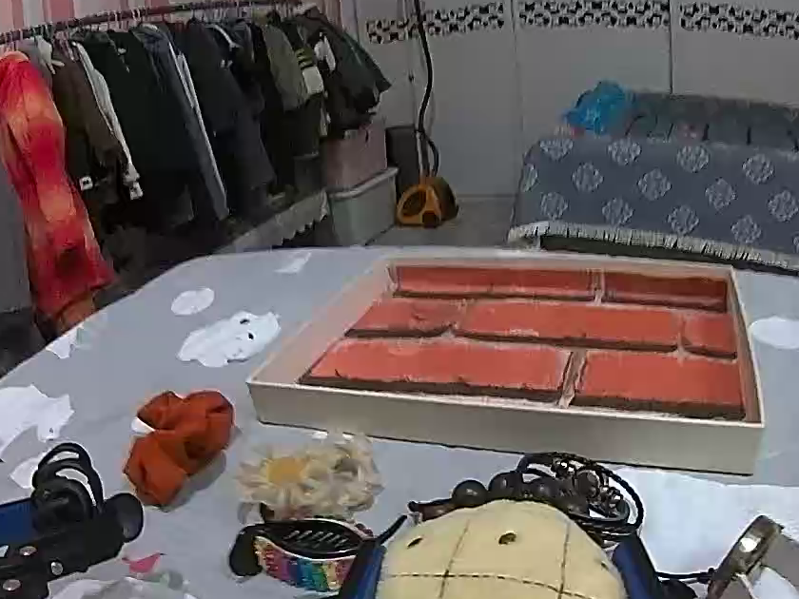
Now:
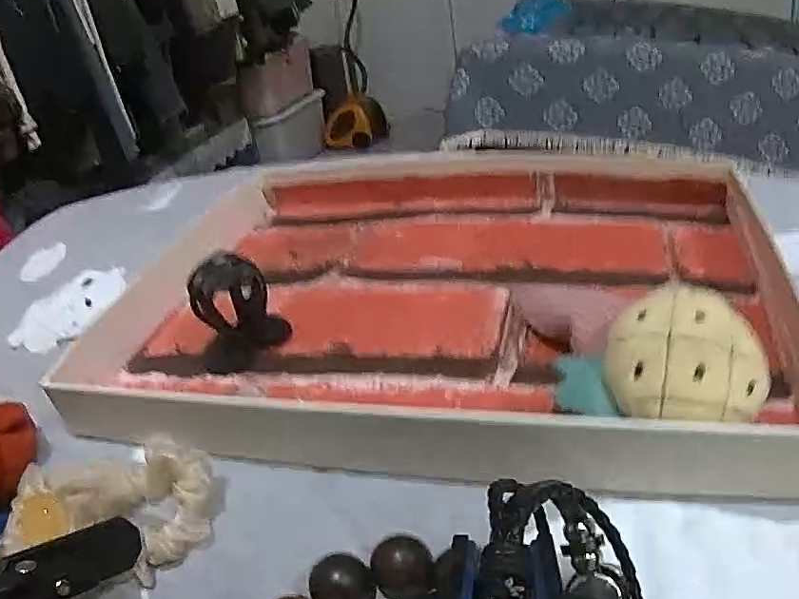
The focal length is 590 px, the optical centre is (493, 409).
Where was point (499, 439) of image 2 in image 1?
[563, 425]
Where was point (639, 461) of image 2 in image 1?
[640, 443]
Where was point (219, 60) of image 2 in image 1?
[305, 134]
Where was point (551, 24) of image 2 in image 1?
[612, 120]
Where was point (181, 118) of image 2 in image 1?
[268, 186]
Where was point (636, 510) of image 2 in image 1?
[639, 472]
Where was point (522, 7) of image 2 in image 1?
[586, 100]
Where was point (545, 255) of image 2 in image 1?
[596, 329]
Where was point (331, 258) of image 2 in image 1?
[445, 323]
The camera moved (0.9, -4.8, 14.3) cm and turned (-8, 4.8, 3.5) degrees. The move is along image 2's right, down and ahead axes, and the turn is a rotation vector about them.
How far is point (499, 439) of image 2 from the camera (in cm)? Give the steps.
Same point in image 1: (563, 425)
Lens distortion: small
With the camera's turn undone = (563, 425) rotated by (8, -4.8, -3.5) degrees = (512, 340)
Parallax in y = 340 - 439 = -99 px
Pixels from centre = 340 - 409 = -69 px
Depth = (focal length * move down - pixels from centre * move ahead) / parallax = (590 * (-4.8) - (-69) * 14.3) / (-99) = (-2832 - (-986.7)) / (-99) = -1845.3 / (-99) = 18.6 cm
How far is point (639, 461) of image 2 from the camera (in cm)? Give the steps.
Same point in image 1: (640, 443)
Lens distortion: small
With the camera's turn undone = (640, 443) rotated by (8, -4.8, -3.5) degrees = (588, 353)
Parallax in y = 353 - 461 = -108 px
Pixels from centre = 353 - 409 = -56 px
Depth = (focal length * move down - pixels from centre * move ahead) / parallax = (590 * (-4.8) - (-56) * 14.3) / (-108) = (-2832 - (-800.8)) / (-108) = -2031.2 / (-108) = 18.8 cm
